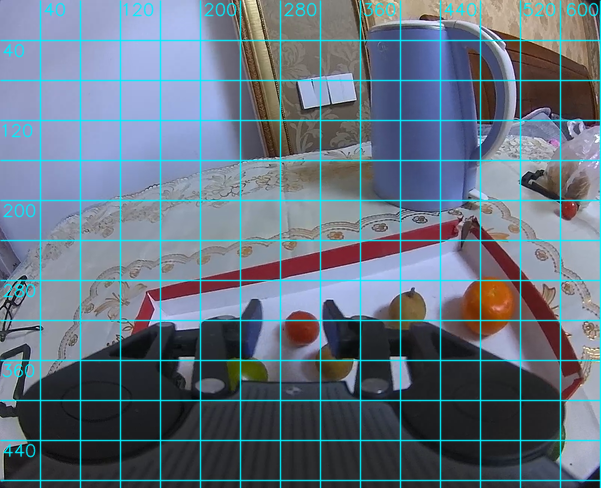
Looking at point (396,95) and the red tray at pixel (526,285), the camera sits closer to the red tray at pixel (526,285).
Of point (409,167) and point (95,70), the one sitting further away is point (95,70).
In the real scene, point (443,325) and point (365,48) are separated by 830 mm, point to point.
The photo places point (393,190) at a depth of 340 mm.
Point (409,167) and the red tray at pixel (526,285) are 194 mm apart.
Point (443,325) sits 190 mm from the camera.
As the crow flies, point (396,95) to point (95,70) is 908 mm.
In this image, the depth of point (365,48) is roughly 695 mm.
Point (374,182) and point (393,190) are 45 mm apart.
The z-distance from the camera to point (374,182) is 378 mm.
